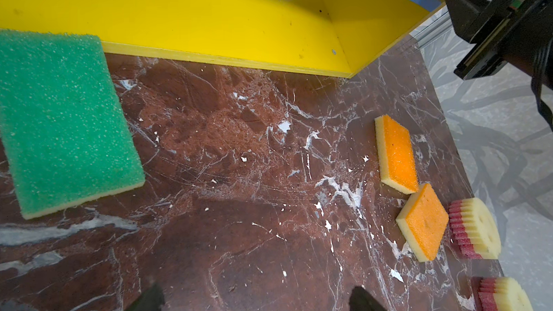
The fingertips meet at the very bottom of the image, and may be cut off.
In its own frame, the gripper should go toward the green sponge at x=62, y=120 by 5.0 inches to the left and 1.8 inches up.
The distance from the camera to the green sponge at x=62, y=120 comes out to 6.1 inches.
